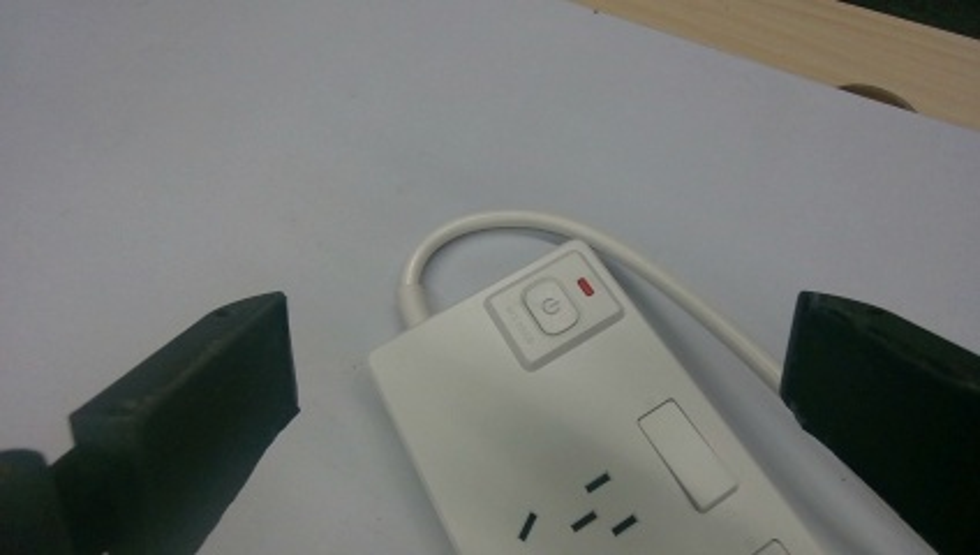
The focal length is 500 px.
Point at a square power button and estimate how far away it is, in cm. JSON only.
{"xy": [553, 308], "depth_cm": 16.2}
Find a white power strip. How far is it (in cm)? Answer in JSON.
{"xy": [581, 456], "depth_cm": 14.4}
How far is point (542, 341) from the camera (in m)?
0.158
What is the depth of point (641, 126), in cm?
22.8
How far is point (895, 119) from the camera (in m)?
0.221
